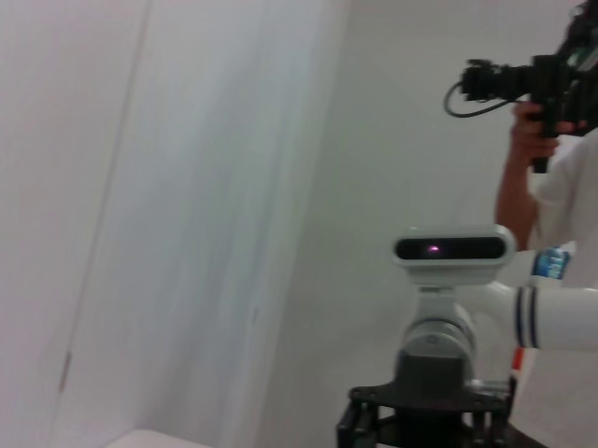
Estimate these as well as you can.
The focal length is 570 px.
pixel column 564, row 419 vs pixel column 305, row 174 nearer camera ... Pixel column 564, row 419.
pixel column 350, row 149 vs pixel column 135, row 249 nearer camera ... Pixel column 135, row 249.
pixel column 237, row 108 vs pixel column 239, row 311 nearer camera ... Pixel column 237, row 108.
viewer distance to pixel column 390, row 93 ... 1.78 m.
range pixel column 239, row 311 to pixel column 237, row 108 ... 0.48 m.
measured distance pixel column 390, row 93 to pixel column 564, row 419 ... 1.12 m.
